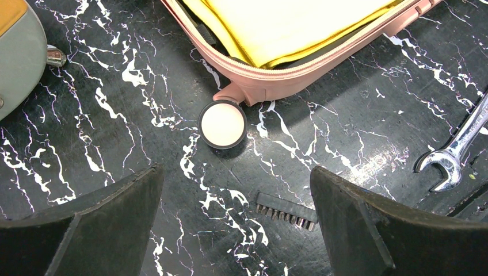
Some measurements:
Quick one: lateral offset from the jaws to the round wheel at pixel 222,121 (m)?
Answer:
Something like 0.016 m to the left.
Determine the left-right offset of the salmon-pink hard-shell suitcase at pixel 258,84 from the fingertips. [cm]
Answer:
That's 2.0 cm to the right.
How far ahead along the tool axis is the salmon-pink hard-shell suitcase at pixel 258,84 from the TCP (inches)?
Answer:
4.0 in ahead.
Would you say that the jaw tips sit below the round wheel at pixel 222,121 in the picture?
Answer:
Yes.
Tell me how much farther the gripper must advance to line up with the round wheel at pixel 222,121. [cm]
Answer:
Around 10.7 cm to go.
